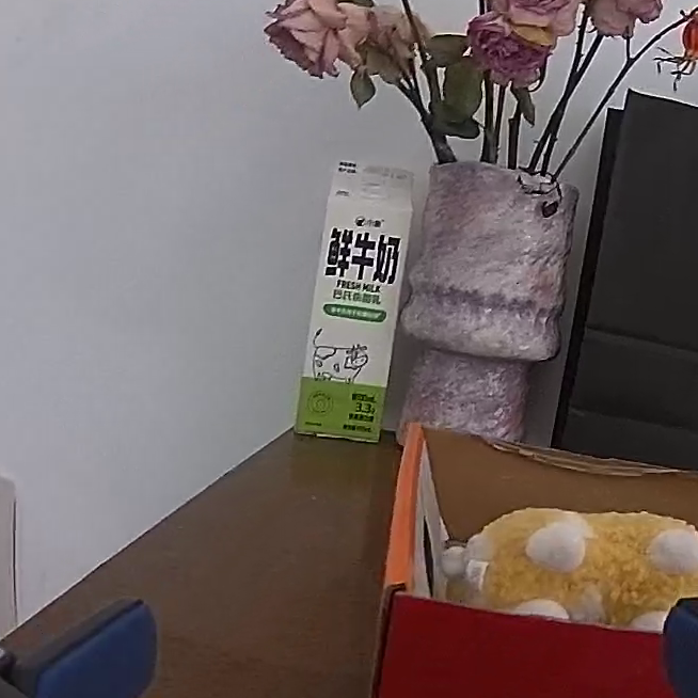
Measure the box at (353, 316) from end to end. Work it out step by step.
Actual size: about 22.9 cm
Endpoints: (335, 436), (376, 167)
Size in the image = sqrt((376 - 335)^2 + (436 - 167)^2) = 272 px
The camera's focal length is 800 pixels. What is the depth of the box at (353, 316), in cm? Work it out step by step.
Depth = focal length * actual size / size in the image = 800 * 22.9 / 272 = 67.4 cm
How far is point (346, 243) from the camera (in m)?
0.644
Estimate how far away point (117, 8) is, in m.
0.739
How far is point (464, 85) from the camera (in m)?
0.599
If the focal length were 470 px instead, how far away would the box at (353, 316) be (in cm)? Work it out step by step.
Depth = focal length * actual size / size in the image = 470 * 22.9 / 272 = 39.6 cm
